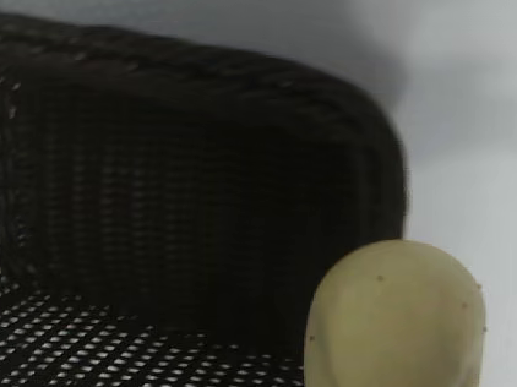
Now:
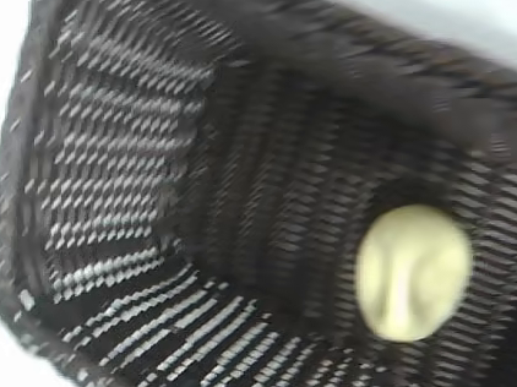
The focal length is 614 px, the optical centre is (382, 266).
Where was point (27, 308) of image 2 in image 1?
out of view
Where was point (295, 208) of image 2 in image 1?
[108, 211]
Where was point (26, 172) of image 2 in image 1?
out of view
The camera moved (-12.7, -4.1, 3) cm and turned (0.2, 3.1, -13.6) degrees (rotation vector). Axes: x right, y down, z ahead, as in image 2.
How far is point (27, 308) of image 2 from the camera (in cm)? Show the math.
Same point in image 1: out of view, so can't triangulate
Estimated depth ≈ 30.2 cm
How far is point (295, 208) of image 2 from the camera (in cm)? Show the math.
Same point in image 1: (108, 211)
Lens distortion: small
Without the rotation = (108, 211) rotated by (-0.2, -3.1, 13.6) degrees = (89, 143)
Parallax in x = 89 - 295 = -206 px
Pixels from centre = 89 - 382 = -293 px
Depth = (focal length * move right - pixels from centre * move ahead) / parallax = (614 * (-12.7) - (-293) * 3) / (-206) = (-7797.8 - (-879)) / (-206) = -6918.8 / (-206) = 33.6 cm
